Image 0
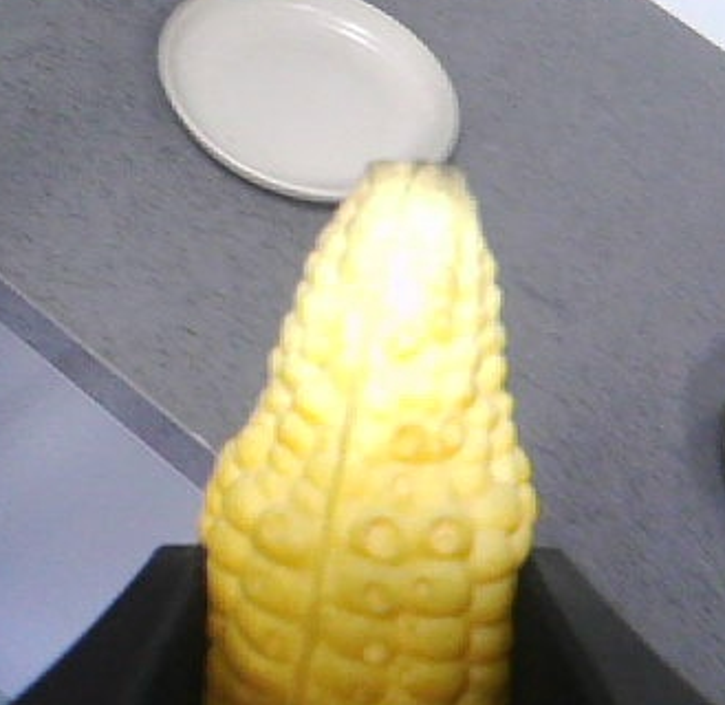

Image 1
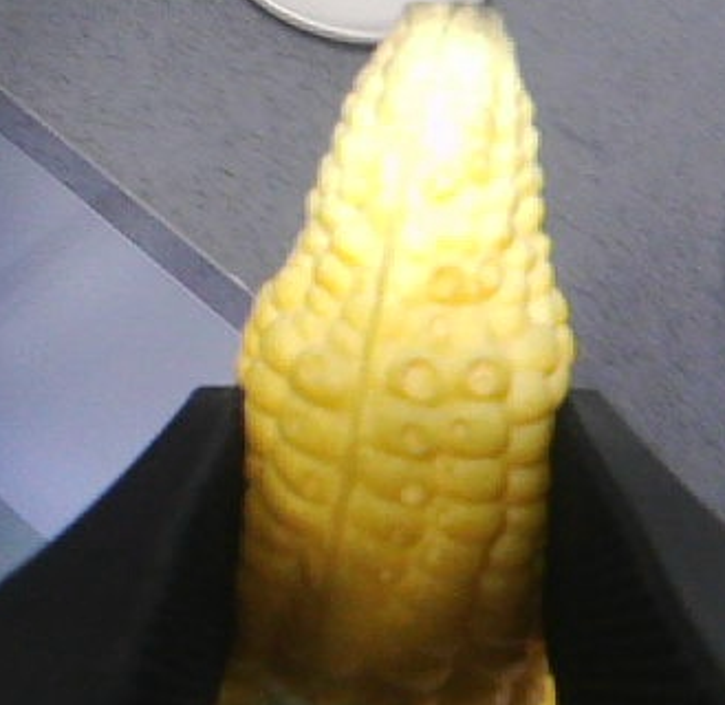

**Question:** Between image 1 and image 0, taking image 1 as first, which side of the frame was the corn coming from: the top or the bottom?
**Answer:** the top

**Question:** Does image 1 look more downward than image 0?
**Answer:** yes

